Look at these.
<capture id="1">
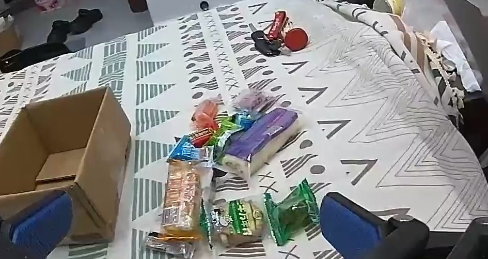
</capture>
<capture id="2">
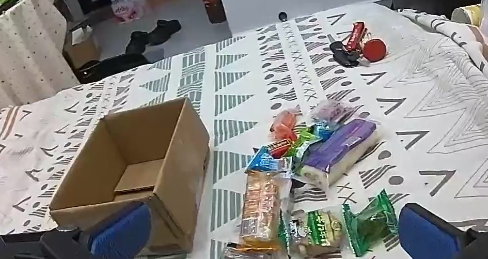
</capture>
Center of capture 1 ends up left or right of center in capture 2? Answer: right
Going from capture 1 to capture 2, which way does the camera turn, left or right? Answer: left
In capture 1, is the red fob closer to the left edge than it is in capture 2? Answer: yes
